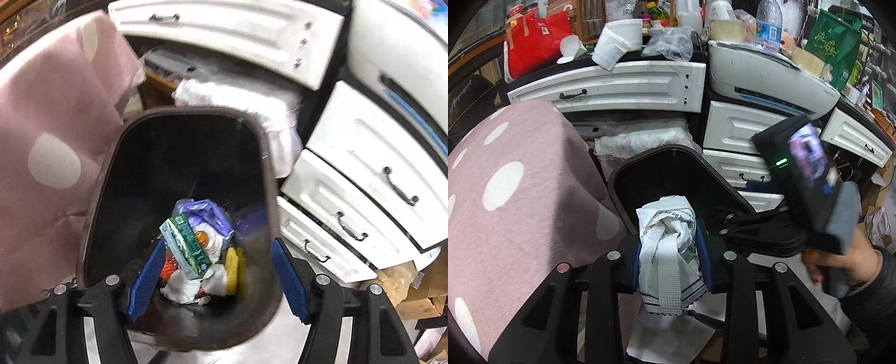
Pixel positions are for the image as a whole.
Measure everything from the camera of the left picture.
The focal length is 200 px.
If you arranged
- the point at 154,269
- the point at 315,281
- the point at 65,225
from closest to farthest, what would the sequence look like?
1. the point at 315,281
2. the point at 154,269
3. the point at 65,225

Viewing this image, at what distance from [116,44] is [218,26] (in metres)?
0.196

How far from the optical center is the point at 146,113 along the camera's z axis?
260 millimetres

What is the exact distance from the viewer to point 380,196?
0.312 meters

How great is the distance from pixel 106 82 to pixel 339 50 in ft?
1.188

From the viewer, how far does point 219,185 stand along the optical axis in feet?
1.354

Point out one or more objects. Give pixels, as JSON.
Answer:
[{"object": "green drink carton", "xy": [187, 249]}]

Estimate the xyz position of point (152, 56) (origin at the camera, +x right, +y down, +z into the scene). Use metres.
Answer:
(-0.273, -0.494, 0.613)

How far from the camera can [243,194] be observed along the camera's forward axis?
33.2 cm

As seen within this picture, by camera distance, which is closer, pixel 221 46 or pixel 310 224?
pixel 221 46

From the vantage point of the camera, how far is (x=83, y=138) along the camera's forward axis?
188 millimetres

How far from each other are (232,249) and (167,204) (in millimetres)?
175

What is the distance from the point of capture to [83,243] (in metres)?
0.155

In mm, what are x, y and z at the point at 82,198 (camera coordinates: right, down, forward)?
(-165, 18, 185)

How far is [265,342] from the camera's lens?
504mm

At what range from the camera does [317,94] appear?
1.021ft

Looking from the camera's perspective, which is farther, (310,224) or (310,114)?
(310,224)

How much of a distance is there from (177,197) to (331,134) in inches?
13.97
